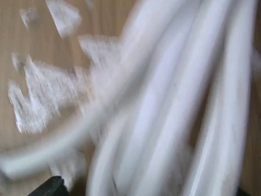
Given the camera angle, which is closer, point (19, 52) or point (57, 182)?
point (57, 182)

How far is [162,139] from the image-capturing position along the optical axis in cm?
8.9

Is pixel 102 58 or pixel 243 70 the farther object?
pixel 102 58

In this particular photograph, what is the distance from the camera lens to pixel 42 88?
0.359ft

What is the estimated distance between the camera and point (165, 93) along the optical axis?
3.69 inches

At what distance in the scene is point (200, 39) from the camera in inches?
3.58

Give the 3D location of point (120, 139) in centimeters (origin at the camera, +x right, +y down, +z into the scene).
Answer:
(-0.4, 1.5, 9.8)

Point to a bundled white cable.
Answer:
(189,105)

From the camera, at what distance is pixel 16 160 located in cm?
10.4

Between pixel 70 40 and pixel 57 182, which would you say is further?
pixel 70 40

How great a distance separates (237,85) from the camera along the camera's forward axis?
0.086 meters

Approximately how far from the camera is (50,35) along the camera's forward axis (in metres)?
0.114

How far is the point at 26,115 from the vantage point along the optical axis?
108 millimetres

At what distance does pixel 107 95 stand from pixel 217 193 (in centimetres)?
5.4

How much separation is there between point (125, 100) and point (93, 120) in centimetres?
1.5

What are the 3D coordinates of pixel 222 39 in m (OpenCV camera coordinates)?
(0.032, -0.021, 0.093)

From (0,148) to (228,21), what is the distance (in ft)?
0.328

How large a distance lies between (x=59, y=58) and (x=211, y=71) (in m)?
0.061
